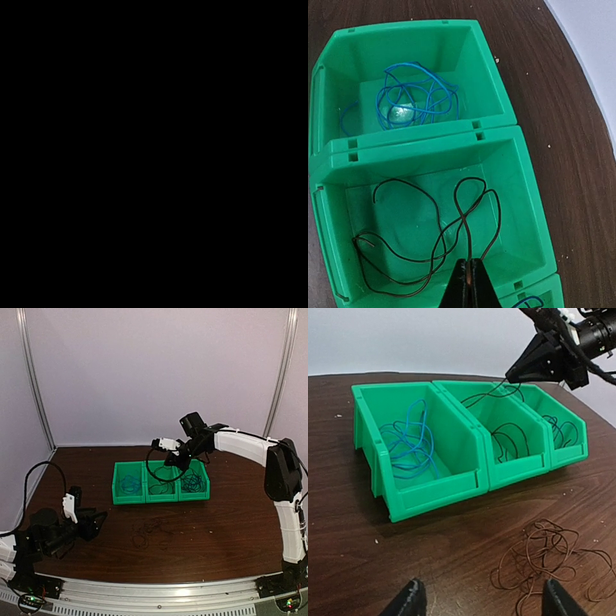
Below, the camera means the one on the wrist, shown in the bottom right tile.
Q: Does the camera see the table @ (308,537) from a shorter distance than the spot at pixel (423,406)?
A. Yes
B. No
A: A
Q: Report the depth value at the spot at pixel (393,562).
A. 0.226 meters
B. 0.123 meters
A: A
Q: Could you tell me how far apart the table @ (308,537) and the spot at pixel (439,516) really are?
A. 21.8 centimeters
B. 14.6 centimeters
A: B
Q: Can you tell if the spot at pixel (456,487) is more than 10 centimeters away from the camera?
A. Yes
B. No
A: A
